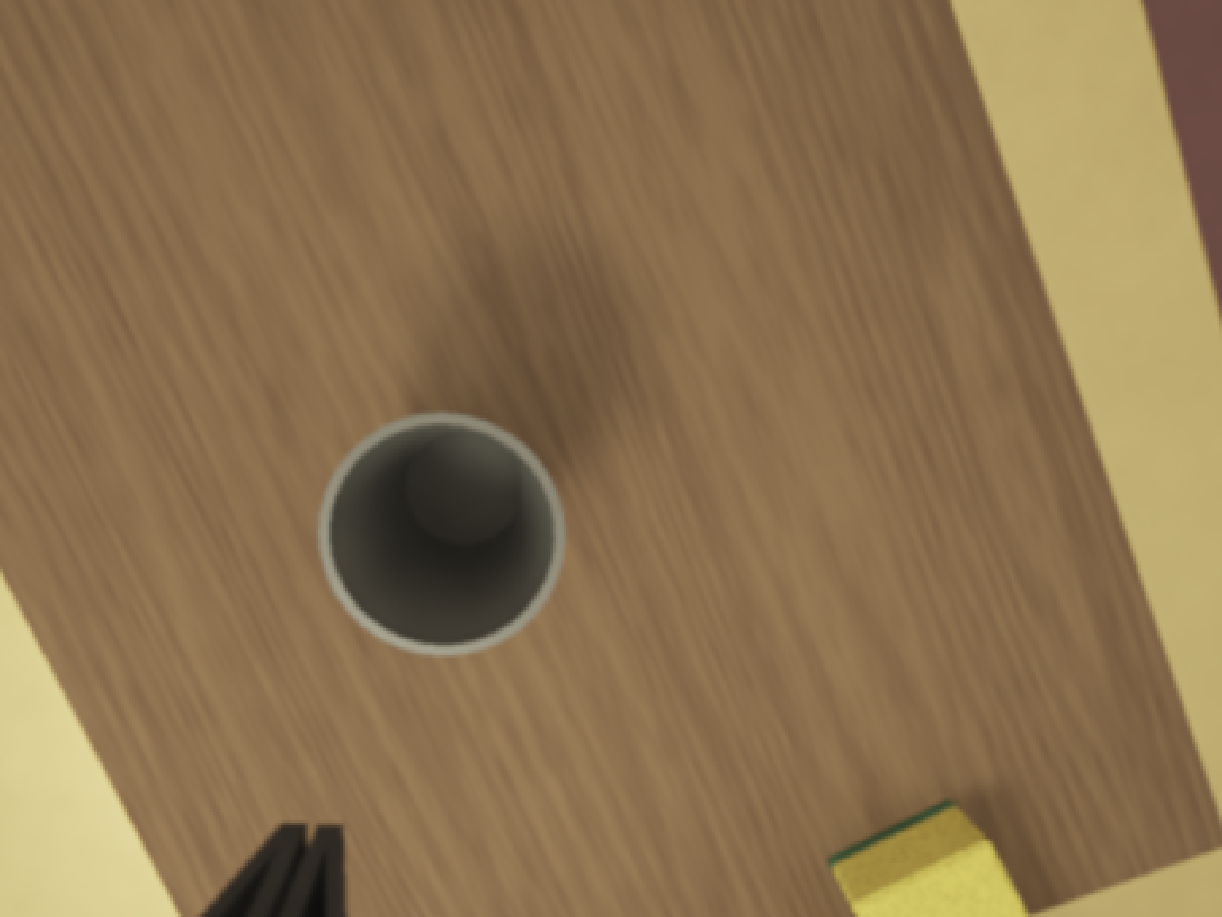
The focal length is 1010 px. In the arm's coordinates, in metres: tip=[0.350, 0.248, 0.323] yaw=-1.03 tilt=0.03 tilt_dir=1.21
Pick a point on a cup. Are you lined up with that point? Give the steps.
Cup: at (441, 535)
Where the gripper would land: (468, 497)
Gap right in the picture ≈ -0.011 m
Gap up in the picture ≈ -0.016 m
Picture right, in the arm's axes = (cos(yaw), sin(yaw)) = (cos(-1.03), sin(-1.03)) = (0.515, -0.857)
Picture up, in the arm's axes = (-sin(yaw), cos(yaw)) = (0.857, 0.515)
Move = gap right × picture right + gap up × picture up = -0.011 × (0.515, -0.857) + (-0.016) × (0.857, 0.515) = (-0.019, 0.001) m
New position = tip + move = (0.350, 0.248) + (-0.019, 0.001) = (0.331, 0.249) m
Distance to move = √((-0.019)² + 0.001²) = 0.019 m
Lined up (within 0.02 m)? 0.019 < 0.02, so yes
